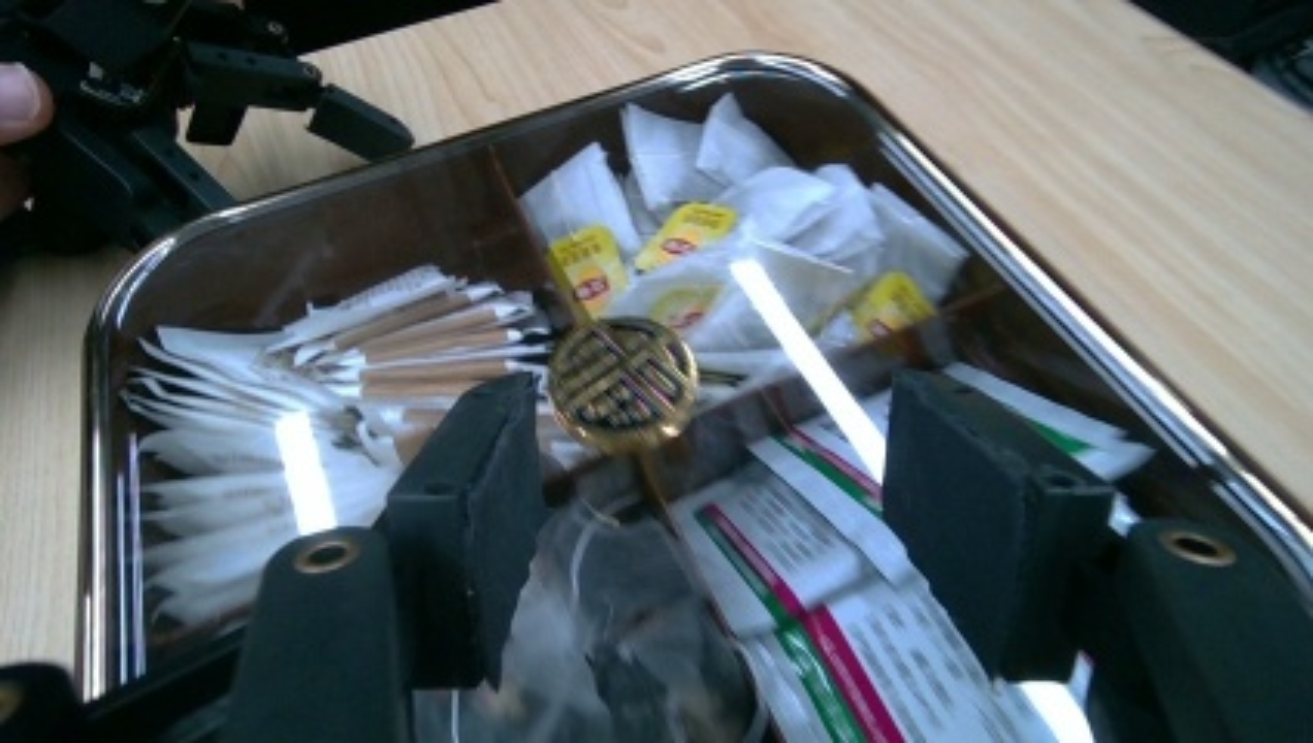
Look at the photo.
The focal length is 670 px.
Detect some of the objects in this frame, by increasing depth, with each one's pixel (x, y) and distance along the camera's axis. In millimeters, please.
white paper stick packet: [881, 660], 147 mm
white paper stick packet: [766, 555], 166 mm
white paper stick packet: [1107, 450], 169 mm
white tea bag: [682, 292], 200 mm
white tea bag: [812, 292], 207 mm
white tea bag: [850, 233], 215 mm
white tea bag: [930, 258], 217 mm
white tea bag: [775, 202], 218 mm
white tea bag: [580, 193], 235 mm
white tea bag: [664, 153], 241 mm
white tea bag: [645, 221], 244 mm
white tea bag: [732, 150], 247 mm

